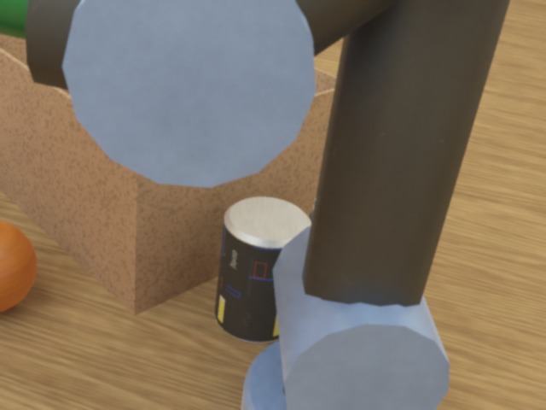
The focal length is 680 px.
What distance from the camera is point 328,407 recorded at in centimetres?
43.5

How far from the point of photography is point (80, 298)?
24.26 inches

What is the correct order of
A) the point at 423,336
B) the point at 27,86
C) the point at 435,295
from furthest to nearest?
the point at 435,295 → the point at 27,86 → the point at 423,336

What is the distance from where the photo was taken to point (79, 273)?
0.646 meters

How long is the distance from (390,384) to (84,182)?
0.324 m

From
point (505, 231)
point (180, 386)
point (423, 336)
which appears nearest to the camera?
point (423, 336)

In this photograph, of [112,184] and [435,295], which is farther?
[435,295]

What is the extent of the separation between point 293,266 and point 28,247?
0.243m

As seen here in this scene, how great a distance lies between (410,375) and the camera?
424 mm

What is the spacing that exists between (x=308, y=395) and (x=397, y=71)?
0.211 meters

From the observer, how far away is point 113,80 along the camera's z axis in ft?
0.933

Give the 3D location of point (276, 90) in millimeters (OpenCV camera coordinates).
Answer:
(2, -49, 291)

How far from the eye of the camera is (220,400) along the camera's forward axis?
0.536 m

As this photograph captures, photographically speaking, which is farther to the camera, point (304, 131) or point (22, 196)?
point (22, 196)

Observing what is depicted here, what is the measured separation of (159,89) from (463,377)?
421 millimetres

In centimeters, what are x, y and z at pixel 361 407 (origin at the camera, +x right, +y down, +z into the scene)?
(5.7, 13.0, 43.7)

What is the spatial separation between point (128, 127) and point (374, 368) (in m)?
0.222

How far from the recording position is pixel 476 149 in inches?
39.31

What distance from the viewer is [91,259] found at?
0.634 metres

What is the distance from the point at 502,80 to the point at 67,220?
3.015 feet

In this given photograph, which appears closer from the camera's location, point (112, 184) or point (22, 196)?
point (112, 184)

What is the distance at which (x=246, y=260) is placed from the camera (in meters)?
0.547

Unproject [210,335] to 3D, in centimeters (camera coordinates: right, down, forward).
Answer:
(-5.5, 11.4, 59.6)
